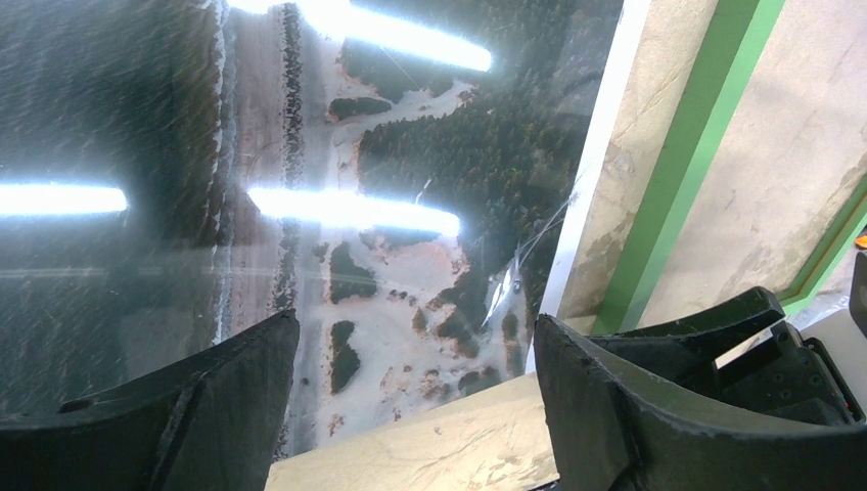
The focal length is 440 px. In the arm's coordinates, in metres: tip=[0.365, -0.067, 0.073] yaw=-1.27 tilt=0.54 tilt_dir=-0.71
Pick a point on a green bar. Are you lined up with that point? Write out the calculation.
Green bar: pixel (624, 301)
Going straight down, the gripper lands at: (365, 247)
Gap right in the image ≈ 0.173 m
Gap up in the image ≈ -0.087 m
Image right, in the arm's axes = (cos(yaw), sin(yaw)) = (cos(-1.27), sin(-1.27)) = (0.296, -0.955)
Image up, in the arm's axes = (-sin(yaw), cos(yaw)) = (0.955, 0.296)
Move = gap right · image right + gap up · image up = 0.173 · (0.296, -0.955) + (-0.087) · (0.955, 0.296) = (-0.032, -0.191) m
New position = tip + move = (0.365, -0.067) + (-0.032, -0.191) = (0.333, -0.258) m
Length of the move = √((-0.032)² + (-0.191)²) = 0.194 m
Lined up (within 0.02 m)? 0.194 ≥ 0.02, so no
